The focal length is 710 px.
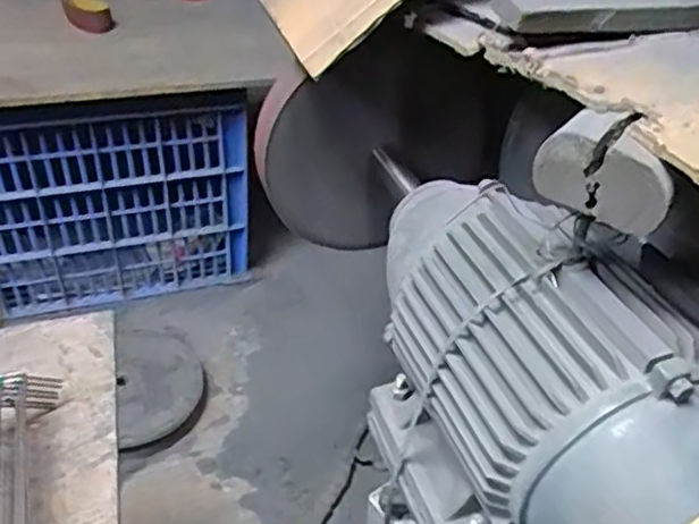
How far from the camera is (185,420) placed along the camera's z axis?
1.244 meters

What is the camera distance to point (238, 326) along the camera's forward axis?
4.905ft

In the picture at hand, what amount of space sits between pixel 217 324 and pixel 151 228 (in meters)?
0.254

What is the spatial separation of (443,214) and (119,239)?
3.408ft

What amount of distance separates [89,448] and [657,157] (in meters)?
0.515

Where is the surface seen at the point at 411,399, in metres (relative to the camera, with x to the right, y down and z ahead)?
(0.058, 0.130, 0.664)

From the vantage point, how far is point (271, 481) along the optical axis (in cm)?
120.4

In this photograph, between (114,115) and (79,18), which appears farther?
(79,18)

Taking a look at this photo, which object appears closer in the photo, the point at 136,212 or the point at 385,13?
the point at 385,13

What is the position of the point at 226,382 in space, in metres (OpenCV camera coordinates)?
(-0.240, 0.236, 1.377)

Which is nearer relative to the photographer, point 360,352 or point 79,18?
point 360,352

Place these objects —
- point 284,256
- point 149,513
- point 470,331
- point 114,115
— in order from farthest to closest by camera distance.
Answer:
point 284,256
point 114,115
point 149,513
point 470,331

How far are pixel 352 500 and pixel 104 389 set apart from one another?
0.605 m

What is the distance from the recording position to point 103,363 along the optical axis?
2.321 ft

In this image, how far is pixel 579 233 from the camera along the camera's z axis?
20.53 inches

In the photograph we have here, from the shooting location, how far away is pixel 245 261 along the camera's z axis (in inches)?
64.36

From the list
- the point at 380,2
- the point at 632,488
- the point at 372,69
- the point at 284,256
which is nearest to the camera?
the point at 632,488

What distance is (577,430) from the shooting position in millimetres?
456

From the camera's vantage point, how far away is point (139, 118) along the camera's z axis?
1367mm

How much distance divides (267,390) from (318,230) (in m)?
0.474

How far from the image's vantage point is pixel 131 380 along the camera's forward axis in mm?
1308

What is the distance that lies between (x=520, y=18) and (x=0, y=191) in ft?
3.599

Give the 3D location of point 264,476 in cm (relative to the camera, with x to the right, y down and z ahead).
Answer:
(-14.5, 37.0, 121.5)
